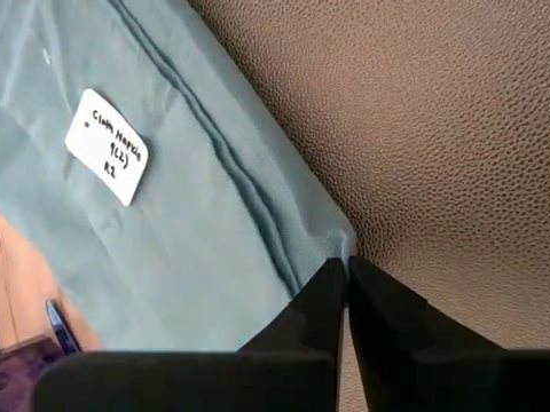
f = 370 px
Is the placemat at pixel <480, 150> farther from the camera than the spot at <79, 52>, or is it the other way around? In terms of distance to the camera, between the placemat at pixel <480, 150> and the spot at <79, 52> the larger belongs to the spot at <79, 52>.
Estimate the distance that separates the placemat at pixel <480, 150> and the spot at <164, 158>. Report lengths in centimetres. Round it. From the placemat at pixel <480, 150> to the spot at <164, 158> it is 12 centimetres.
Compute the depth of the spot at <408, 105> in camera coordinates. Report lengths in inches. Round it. Measured from the camera, the spot at <408, 105> is 4 inches away.
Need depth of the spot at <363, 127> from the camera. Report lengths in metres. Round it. In camera coordinates, the spot at <363, 127> has a depth of 0.12 metres.
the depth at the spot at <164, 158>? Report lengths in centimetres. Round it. The range from the camera to the spot at <164, 158> is 16 centimetres.
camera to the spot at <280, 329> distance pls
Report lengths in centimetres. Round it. The distance from the camera to the spot at <280, 329> is 6 centimetres.
